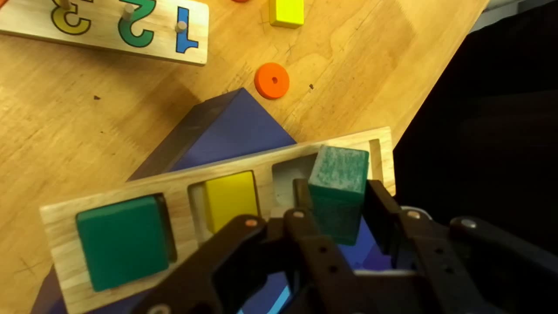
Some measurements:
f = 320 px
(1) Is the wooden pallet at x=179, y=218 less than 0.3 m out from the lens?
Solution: Yep.
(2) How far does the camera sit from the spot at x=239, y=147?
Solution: 19.3 cm.
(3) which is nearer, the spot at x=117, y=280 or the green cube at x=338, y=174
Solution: The spot at x=117, y=280.
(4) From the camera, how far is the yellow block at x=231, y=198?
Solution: 16.4 cm.
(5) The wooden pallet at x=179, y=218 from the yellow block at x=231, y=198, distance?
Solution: 2.7 cm.
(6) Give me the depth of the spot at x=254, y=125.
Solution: 19.7 cm.
